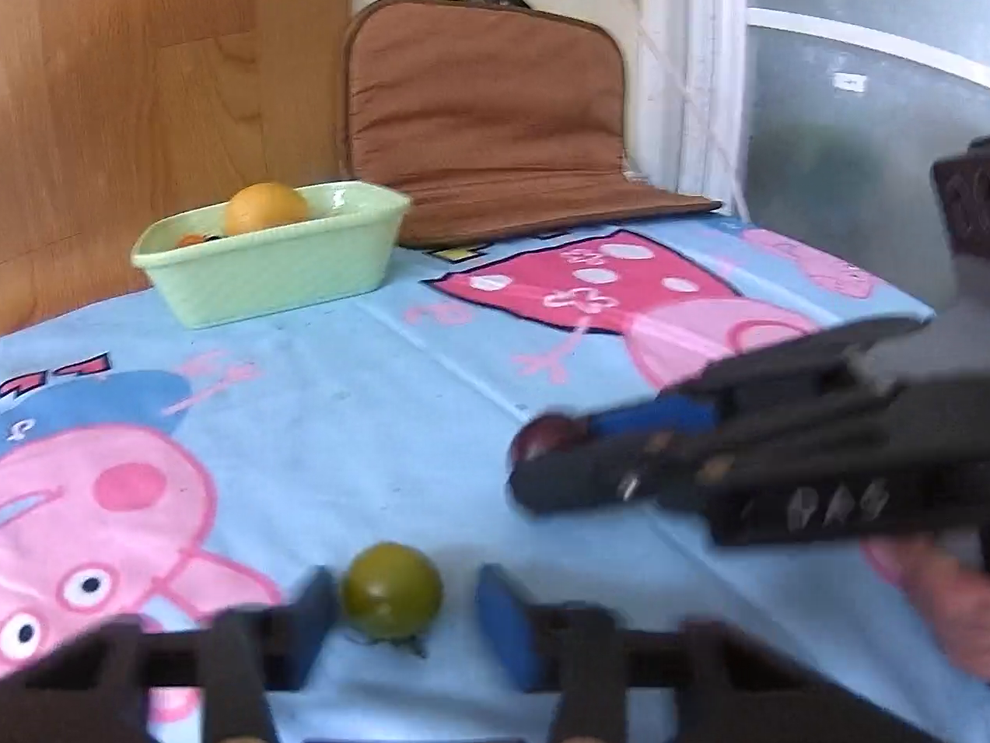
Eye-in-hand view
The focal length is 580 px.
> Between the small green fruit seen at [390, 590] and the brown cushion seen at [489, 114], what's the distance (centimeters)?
52.5
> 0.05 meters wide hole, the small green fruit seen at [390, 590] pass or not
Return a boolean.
true
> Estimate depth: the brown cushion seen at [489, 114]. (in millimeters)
508
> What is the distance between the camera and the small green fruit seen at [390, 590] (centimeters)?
14.1
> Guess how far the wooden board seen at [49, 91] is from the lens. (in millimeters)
316
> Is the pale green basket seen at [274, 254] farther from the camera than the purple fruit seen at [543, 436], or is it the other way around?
pale green basket
